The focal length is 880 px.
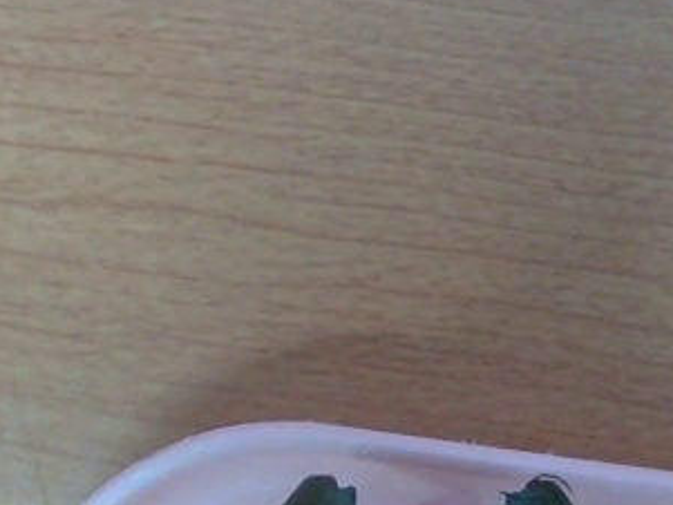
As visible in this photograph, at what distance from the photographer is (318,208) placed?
11.9cm

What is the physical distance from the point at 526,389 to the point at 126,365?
0.054 meters

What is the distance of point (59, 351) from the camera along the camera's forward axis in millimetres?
123

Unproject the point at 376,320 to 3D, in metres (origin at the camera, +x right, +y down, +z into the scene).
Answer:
(0.006, 0.009, 0.118)

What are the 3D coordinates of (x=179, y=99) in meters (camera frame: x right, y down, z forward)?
(-0.021, -0.021, 0.121)

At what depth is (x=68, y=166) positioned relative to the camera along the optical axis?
0.123 m

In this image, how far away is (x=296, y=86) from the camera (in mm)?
120

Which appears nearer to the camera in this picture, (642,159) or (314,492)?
(314,492)

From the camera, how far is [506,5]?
116 mm

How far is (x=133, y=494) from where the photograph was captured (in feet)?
0.352

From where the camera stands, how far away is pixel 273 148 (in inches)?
4.72

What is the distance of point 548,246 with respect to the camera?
11.5 centimetres

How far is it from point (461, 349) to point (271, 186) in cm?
3.4

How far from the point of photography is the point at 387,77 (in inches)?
4.65

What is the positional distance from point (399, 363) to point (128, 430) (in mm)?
37

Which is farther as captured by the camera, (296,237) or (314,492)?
(296,237)

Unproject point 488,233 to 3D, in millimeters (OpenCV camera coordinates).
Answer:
(21, -3, 116)

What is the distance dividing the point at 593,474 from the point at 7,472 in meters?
0.077

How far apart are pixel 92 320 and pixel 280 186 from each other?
0.102ft

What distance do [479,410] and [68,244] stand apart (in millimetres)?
60
